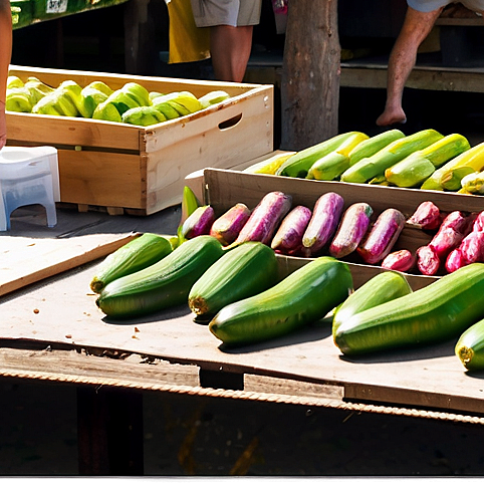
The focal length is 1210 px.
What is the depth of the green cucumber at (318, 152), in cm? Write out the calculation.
Edge pixels: (280, 175), (362, 133)
True span ≈ 31.8 cm
Span in the image = sqrt((362 - 280)^2 + (175 - 133)^2) = 92 px
Depth = focal length * true span / span in the image = 1210 * 31.8 / 92 = 418.2 cm
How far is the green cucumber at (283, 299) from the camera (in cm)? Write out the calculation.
Edge pixels: (219, 339), (350, 271)
True span ≈ 40.2 cm
Span in the image = sqrt((350 - 219)^2 + (339 - 271)^2) = 148 px
Depth = focal length * true span / span in the image = 1210 * 40.2 / 148 = 328.7 cm
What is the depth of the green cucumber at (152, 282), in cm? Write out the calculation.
Edge pixels: (106, 314), (223, 250)
True span ≈ 38.6 cm
Span in the image = sqrt((223 - 106)^2 + (314 - 250)^2) = 133 px
Depth = focal length * true span / span in the image = 1210 * 38.6 / 133 = 351.2 cm
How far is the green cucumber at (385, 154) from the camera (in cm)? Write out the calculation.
Edge pixels: (344, 181), (436, 130)
True span ≈ 34.7 cm
Span in the image = sqrt((436 - 344)^2 + (181 - 130)^2) = 105 px
Depth = focal length * true span / span in the image = 1210 * 34.7 / 105 = 399.9 cm
